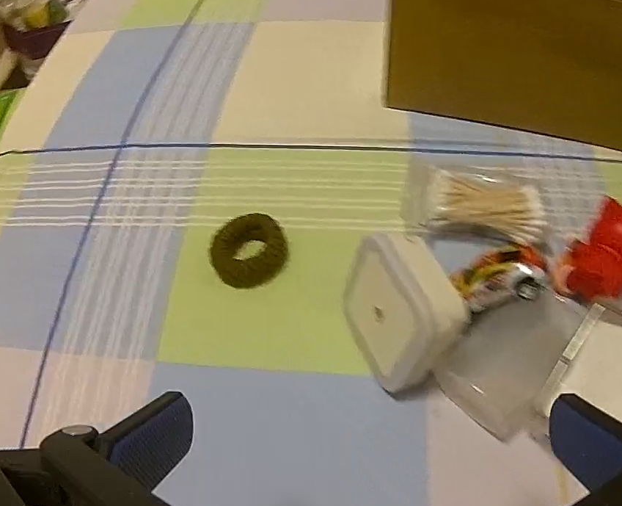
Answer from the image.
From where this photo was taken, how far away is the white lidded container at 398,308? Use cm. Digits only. 24
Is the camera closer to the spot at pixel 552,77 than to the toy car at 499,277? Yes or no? No.
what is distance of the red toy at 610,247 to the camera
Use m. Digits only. 0.28
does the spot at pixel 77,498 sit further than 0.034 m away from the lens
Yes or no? Yes.
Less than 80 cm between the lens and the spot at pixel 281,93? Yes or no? Yes.
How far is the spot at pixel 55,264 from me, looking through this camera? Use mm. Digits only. 331
